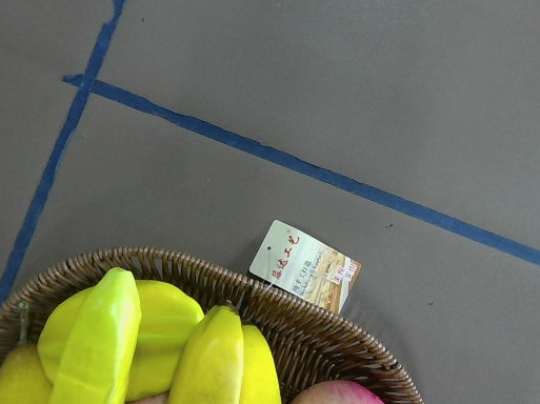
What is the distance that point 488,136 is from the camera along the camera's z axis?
0.359 m

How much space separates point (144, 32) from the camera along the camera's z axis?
352 mm

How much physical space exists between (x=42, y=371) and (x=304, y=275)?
0.589 ft

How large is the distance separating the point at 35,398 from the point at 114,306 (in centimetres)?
9.0

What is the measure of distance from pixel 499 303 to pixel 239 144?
225mm

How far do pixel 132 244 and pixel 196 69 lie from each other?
0.136 m

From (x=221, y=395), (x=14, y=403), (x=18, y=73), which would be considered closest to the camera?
(x=221, y=395)

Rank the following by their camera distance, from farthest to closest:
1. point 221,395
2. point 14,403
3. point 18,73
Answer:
point 18,73 → point 14,403 → point 221,395

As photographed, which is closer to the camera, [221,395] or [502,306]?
[221,395]

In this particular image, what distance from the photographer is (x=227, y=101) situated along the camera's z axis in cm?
35.4

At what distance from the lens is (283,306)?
32.0cm

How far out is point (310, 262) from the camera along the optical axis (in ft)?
1.146

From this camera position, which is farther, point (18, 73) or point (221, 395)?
point (18, 73)

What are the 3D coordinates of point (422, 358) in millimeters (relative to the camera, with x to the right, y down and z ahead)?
(112, 115, 361)

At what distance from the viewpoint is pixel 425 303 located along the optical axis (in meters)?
0.360

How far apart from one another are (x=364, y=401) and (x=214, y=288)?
0.381 feet

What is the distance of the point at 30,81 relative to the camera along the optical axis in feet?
1.152

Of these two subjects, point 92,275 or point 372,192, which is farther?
point 372,192

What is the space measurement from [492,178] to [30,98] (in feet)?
1.126

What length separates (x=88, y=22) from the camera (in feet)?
1.153

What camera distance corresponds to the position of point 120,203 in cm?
35.4

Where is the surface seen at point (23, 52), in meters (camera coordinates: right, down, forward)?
(-0.179, -0.109, 0.351)

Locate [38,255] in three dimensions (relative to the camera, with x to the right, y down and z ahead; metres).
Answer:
(-0.168, 0.039, 0.353)
